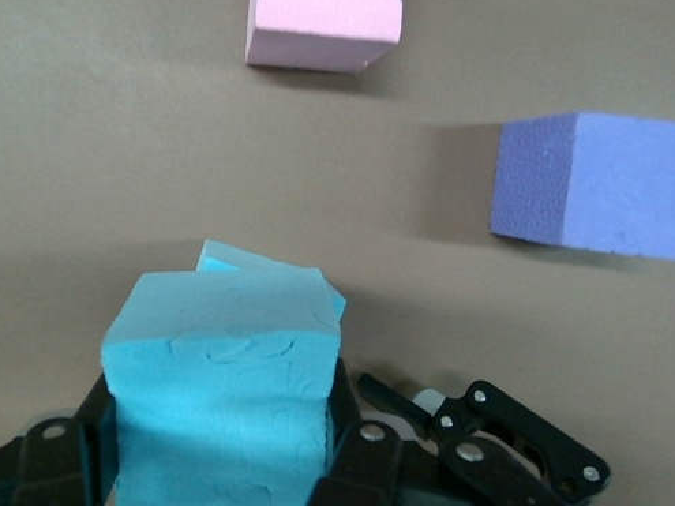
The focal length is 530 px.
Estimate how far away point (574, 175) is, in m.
0.22
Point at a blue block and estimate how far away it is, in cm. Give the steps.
Location: (597, 182)
Opposite edges: (589, 249), (604, 113)
Size in the image = sqrt((604 - 589)^2 + (249 - 113)^2) = 137 px
True size ≈ 5.7 cm
Distance from the camera = focal length * true size / size in the image = 530 * 5.7 / 137 = 22.1 cm
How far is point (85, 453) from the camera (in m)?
0.11
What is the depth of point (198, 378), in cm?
13.2
